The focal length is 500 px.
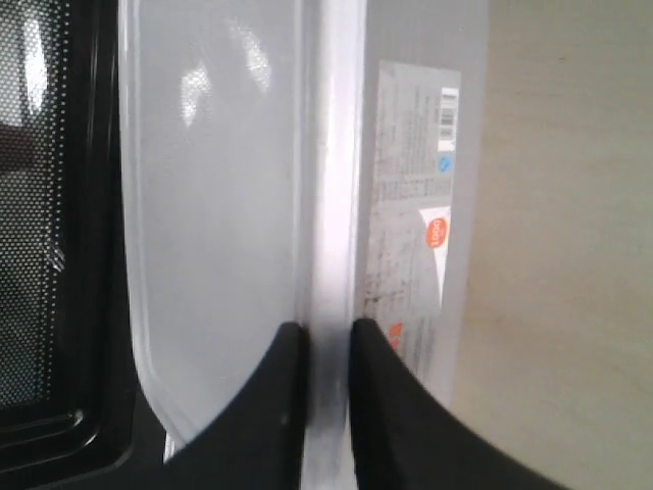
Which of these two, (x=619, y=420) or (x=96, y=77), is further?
(x=96, y=77)

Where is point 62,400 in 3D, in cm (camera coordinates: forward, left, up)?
(29.3, 15.2, -10.2)

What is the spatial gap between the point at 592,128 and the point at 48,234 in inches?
10.28

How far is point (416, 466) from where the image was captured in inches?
2.50

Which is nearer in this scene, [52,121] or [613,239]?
[613,239]

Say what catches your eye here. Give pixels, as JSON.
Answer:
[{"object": "label", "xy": [413, 205]}]

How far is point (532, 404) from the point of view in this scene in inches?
5.84

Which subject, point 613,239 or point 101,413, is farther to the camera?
point 101,413

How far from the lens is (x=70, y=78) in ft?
0.86

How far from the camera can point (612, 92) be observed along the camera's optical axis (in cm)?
13.2

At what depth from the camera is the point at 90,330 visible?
287 mm

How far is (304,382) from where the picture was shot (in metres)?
0.11

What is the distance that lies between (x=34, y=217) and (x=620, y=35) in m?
0.27

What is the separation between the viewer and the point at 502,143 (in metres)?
0.16

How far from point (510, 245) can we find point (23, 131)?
239mm

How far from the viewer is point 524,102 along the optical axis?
0.15 metres

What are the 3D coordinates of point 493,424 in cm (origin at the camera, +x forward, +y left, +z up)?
(15.8, -5.2, -6.3)

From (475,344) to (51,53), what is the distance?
9.55 inches
